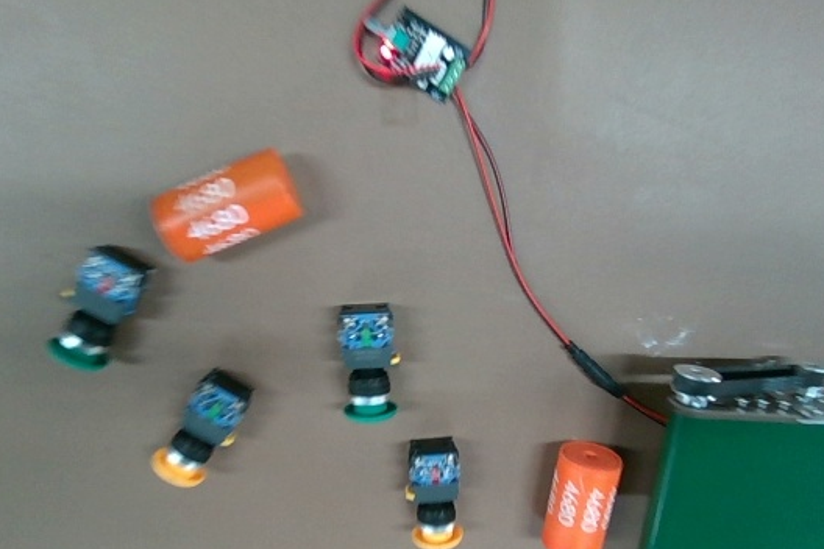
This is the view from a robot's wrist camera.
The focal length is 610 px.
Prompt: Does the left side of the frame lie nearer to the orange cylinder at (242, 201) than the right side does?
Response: Yes.

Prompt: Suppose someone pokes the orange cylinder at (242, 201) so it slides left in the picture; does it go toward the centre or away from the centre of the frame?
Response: Away from the centre.

